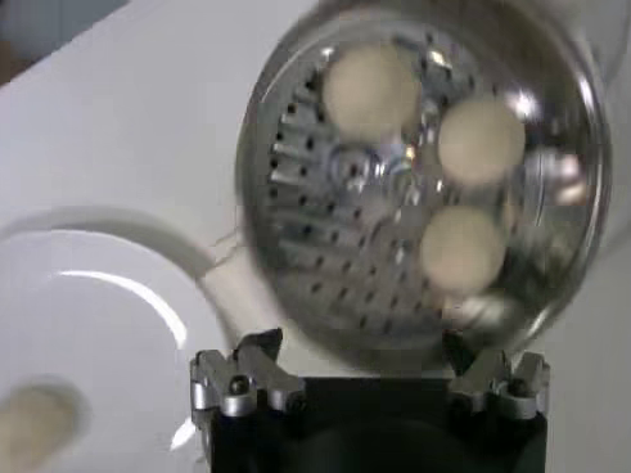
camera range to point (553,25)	29.9 cm
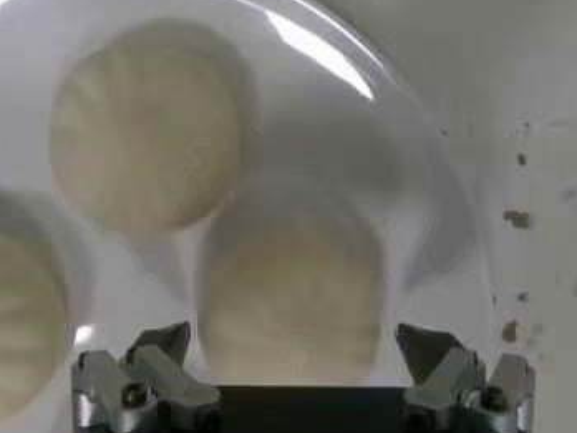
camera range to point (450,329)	25.7 cm
